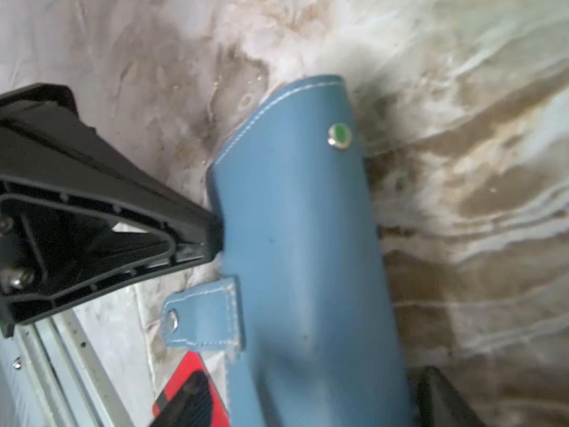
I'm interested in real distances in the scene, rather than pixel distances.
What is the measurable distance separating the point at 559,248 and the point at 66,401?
315mm

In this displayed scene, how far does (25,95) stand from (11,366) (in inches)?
11.88

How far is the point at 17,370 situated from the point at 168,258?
30.4cm

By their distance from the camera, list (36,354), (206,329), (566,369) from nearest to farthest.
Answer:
(566,369) < (206,329) < (36,354)

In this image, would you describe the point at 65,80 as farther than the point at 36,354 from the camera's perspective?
No

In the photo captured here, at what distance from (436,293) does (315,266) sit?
35 millimetres

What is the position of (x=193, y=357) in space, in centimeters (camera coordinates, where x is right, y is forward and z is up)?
(-4.0, 17.1, -6.0)

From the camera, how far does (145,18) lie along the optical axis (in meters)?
0.189

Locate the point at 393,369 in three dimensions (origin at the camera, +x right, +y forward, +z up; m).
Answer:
(0.026, 0.086, -0.034)

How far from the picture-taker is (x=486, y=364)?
87mm

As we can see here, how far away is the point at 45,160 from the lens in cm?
11.8

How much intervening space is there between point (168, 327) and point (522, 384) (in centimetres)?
11.1

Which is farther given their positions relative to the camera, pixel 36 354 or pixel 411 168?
pixel 36 354

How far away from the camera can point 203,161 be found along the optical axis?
160 mm

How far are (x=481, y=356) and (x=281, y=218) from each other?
0.059 metres

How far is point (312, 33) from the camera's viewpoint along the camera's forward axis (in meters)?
0.117

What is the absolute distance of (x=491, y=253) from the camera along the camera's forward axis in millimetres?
85

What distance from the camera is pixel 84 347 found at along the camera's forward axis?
0.857 ft

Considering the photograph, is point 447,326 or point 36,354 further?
point 36,354

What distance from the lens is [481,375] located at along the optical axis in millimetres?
88

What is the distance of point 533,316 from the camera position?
80mm

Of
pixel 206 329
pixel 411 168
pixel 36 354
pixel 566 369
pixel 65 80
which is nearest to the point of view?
pixel 566 369

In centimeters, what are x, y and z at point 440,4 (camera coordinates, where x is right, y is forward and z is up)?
(4.2, 8.9, 5.2)
